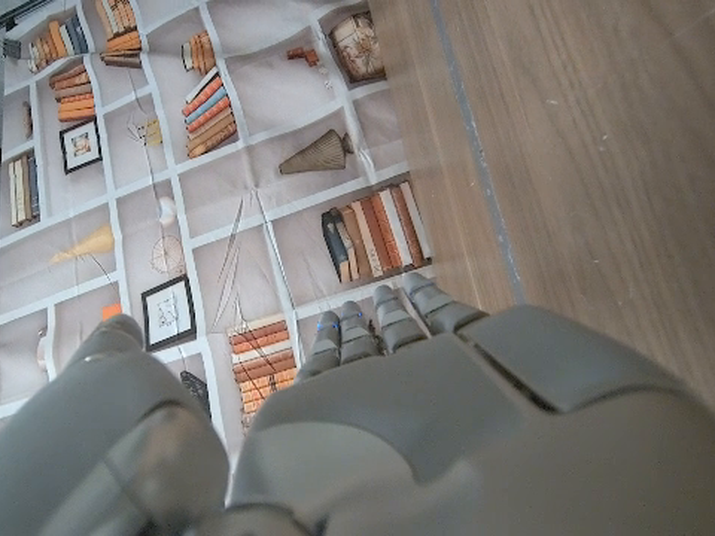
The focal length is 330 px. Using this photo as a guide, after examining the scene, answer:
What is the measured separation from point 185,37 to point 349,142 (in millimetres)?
445

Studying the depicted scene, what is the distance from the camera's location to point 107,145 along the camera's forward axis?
2.092ft

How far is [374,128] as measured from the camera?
1.965 ft

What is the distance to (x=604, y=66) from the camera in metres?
0.163

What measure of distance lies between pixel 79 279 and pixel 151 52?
0.473 m

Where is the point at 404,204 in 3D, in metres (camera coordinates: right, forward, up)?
(0.074, 0.573, 0.096)

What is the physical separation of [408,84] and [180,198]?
43.9 centimetres

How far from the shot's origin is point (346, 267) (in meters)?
0.554

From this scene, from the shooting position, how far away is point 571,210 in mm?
203

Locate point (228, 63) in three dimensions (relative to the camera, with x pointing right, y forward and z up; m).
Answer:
(-0.263, 0.650, 0.381)

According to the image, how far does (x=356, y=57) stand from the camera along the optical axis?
2.057 ft

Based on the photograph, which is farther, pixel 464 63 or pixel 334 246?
pixel 334 246

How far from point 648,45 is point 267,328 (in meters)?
0.498

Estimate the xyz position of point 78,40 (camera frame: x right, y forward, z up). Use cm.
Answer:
(-66.8, 71.7, 50.1)

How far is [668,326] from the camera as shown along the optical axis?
15.9 cm

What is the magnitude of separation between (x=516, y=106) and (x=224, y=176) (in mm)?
514

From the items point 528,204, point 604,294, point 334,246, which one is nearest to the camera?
point 604,294

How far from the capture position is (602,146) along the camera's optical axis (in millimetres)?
173

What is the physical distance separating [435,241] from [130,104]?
679mm

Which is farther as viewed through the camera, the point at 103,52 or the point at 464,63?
the point at 103,52

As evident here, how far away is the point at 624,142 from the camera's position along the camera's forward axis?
0.160 m

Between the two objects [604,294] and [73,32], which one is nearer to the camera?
[604,294]

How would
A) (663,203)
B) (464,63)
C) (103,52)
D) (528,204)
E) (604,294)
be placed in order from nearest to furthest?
(663,203), (604,294), (528,204), (464,63), (103,52)
